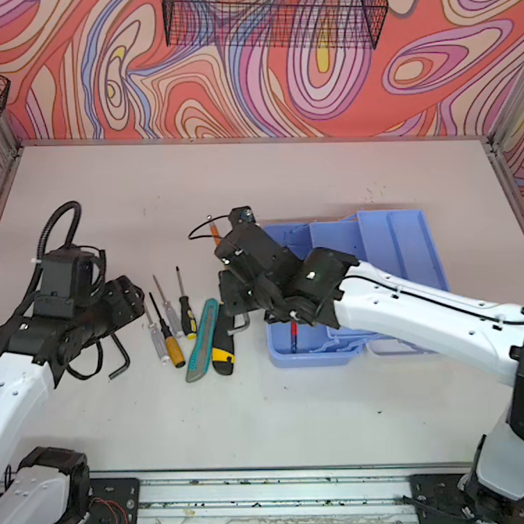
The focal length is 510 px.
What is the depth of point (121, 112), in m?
1.218
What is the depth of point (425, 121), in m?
1.262
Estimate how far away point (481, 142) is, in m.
1.273
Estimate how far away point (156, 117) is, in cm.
123.0
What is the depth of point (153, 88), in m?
1.175
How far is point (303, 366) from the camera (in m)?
0.887
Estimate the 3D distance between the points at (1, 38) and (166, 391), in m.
0.778
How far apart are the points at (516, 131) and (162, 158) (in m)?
0.859
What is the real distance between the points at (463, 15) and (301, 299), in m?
0.786
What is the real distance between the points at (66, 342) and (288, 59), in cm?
78.3
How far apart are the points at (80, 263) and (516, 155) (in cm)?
106.7
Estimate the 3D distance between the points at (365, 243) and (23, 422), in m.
0.604
